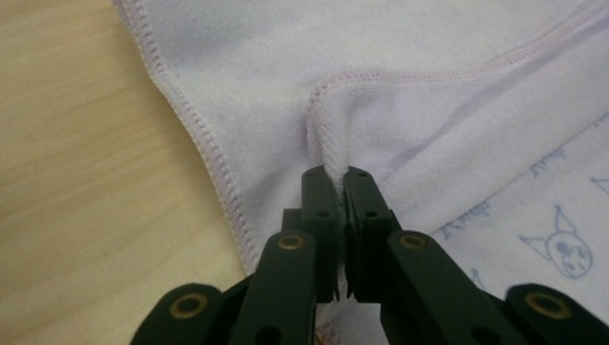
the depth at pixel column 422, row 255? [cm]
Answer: It's about 6.6 cm away.
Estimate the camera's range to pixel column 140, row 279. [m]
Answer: It's 0.098 m away.
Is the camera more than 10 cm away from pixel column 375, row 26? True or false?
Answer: True.
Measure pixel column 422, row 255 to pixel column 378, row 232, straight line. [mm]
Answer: My estimate is 13 mm.
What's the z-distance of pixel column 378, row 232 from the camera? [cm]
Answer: I'd say 7.7 cm.
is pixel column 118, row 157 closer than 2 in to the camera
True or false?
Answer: False.
